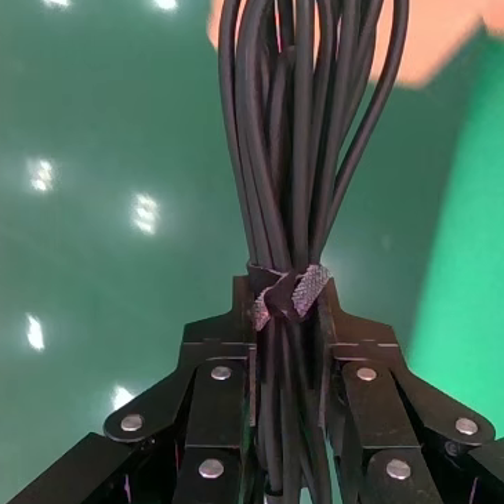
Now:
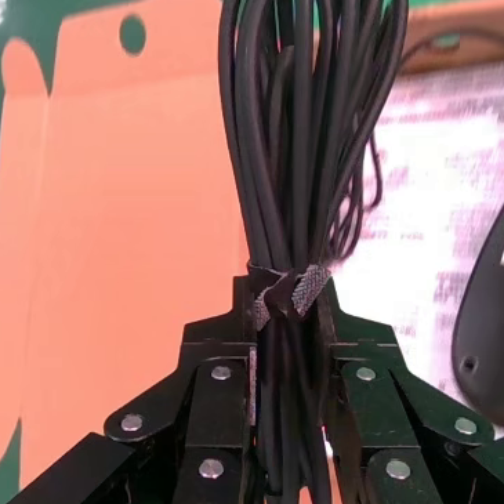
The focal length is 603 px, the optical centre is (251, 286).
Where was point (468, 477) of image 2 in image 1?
on the gripper
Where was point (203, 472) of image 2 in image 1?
on the gripper
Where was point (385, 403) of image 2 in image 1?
on the gripper
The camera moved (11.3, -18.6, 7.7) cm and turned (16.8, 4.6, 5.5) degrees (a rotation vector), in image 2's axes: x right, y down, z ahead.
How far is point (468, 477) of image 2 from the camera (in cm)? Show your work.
In image 1: it moves with the camera, so can't triangulate
Depth ≈ 10.2 cm
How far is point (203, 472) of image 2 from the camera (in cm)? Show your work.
In image 1: it moves with the camera, so can't triangulate
Depth ≈ 9.5 cm
